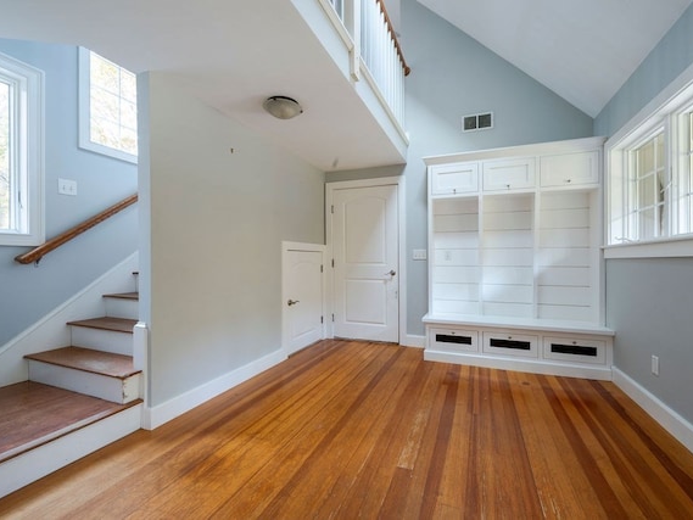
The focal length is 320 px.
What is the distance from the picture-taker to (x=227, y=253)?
2.54 m

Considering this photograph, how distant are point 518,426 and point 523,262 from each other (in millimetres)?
1871

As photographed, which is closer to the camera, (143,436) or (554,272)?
(143,436)

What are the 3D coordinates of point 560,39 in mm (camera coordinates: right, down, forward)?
(1747, -1791, 2499)

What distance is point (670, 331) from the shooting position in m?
1.82

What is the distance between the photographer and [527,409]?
212 centimetres

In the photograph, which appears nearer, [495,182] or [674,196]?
[674,196]

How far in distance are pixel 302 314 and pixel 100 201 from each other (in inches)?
84.2

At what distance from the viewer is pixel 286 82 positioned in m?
2.05

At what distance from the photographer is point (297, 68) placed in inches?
74.6

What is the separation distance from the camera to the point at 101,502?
4.51ft

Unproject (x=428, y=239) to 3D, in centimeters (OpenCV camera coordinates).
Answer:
(93, -23, 353)

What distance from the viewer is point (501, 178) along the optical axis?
122 inches

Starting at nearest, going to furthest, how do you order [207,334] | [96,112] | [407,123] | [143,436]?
[143,436] → [207,334] → [96,112] → [407,123]

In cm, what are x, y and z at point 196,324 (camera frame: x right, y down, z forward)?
(-105, 45, 226)

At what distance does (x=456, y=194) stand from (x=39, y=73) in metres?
3.62

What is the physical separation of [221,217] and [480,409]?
2356 millimetres

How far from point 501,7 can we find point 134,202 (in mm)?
3821

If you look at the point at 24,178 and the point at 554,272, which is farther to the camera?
the point at 554,272

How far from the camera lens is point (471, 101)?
3497 mm

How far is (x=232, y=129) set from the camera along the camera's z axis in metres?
2.59

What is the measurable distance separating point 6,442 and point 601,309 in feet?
13.2

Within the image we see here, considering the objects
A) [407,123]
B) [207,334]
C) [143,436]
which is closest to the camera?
[143,436]
